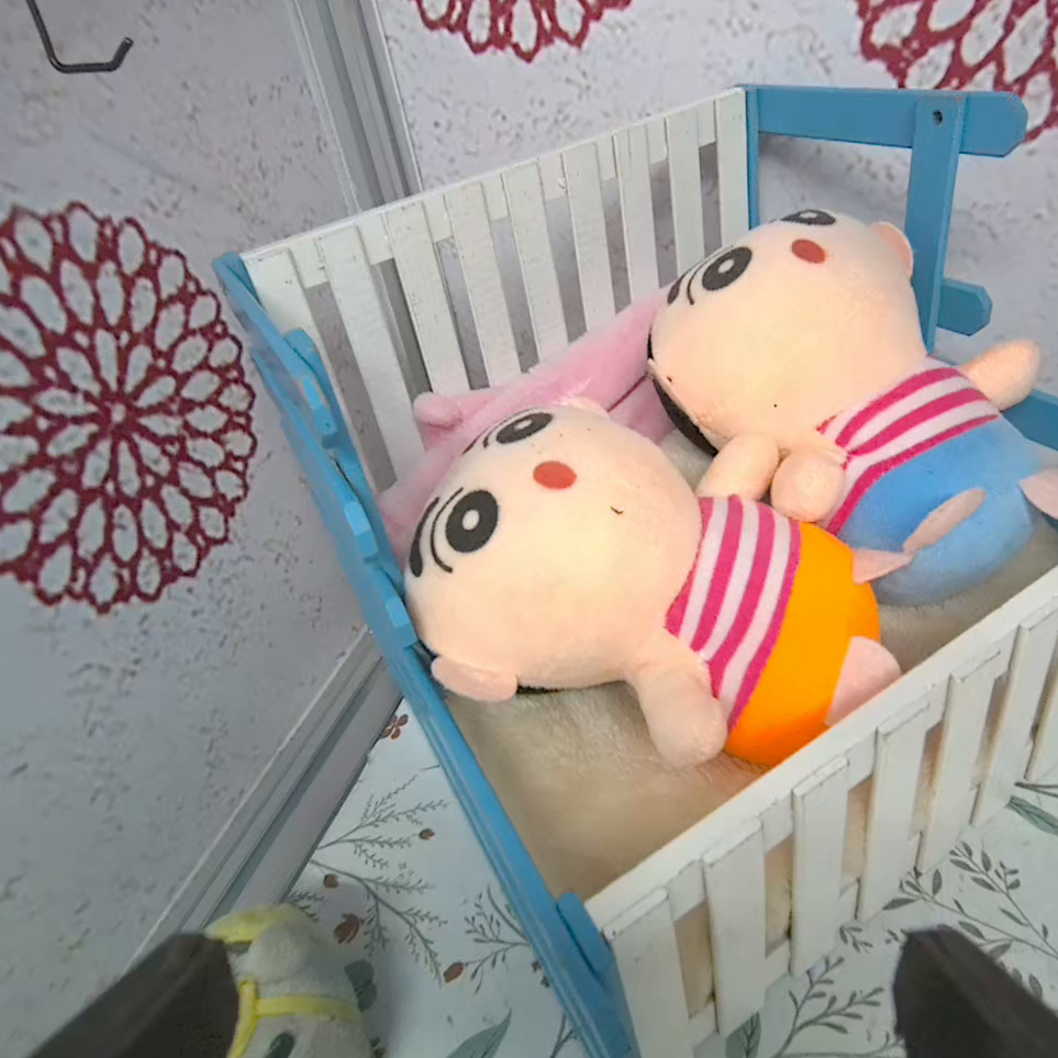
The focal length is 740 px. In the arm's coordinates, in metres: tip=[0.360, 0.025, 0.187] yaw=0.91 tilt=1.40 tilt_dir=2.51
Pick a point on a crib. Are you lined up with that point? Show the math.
Crib: pixel (381, 309)
Spot straight below the gripper: below the image
Gap right in the image ≈ -0.095 m
Gap up in the image ≈ 0.286 m
Image right, in the arm's axes = (cos(yaw), sin(yaw)) = (cos(0.91), sin(0.91)) = (0.614, 0.790)
Image up, in the arm's axes = (-sin(yaw), cos(yaw)) = (-0.790, 0.614)
Move = gap right × image right + gap up × image up = -0.095 × (0.614, 0.790) + 0.286 × (-0.790, 0.614) = (-0.284, 0.101) m
New position = tip + move = (0.360, 0.025) + (-0.284, 0.101) = (0.076, 0.126) m
Length of the move = √((-0.284)² + 0.101²) = 0.301 m
Lined up (within 0.02 m)? 0.301 ≥ 0.02, so no
